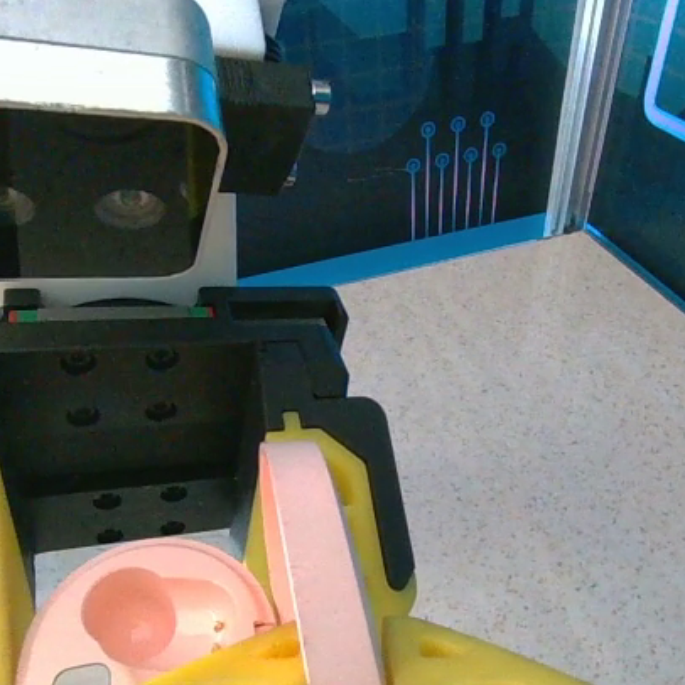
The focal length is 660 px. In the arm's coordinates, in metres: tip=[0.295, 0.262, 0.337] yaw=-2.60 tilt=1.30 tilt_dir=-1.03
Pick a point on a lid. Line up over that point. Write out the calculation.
Lid: pixel (314, 601)
Spot straight below the gripper: (359, 650)
Gap right in the image ≈ -0.005 m
Gap up in the image ≈ -0.004 m
Image right, in the arm's axes = (cos(yaw), sin(yaw)) = (cos(-2.60), sin(-2.60)) = (-0.857, -0.516)
Image up, in the arm's axes = (-sin(yaw), cos(yaw)) = (0.516, -0.857)
Move = gap right · image right + gap up · image up = -0.005 · (-0.857, -0.516) + (-0.004) · (0.516, -0.857) = (0.002, 0.006) m
Goal = tip + move = (0.295, 0.262) + (0.002, 0.006) = (0.297, 0.268) m
Distance to move = √(0.002² + 0.006²) = 0.006 m
Lined up before the move (within 0.02 m)? 0.006 < 0.02, so yes
